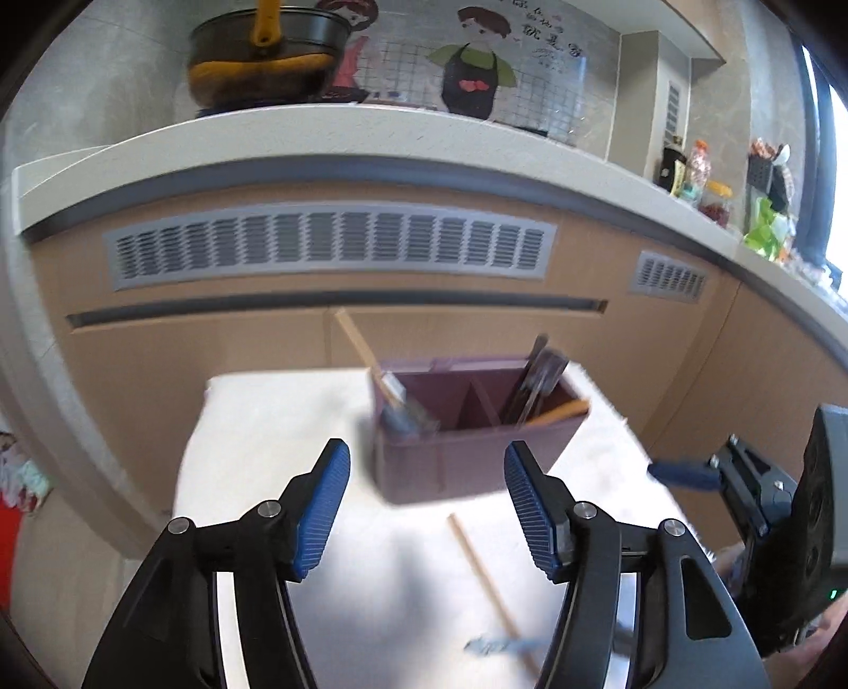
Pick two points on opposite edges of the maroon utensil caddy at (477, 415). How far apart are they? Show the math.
True size ≈ 12.7 cm
Edge pixels: (474, 360), (483, 493)
Apparent size = √((483 − 474)² + (493 − 360)²) = 133 px
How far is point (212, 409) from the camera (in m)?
0.336
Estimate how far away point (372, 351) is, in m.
0.432
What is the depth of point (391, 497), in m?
0.269
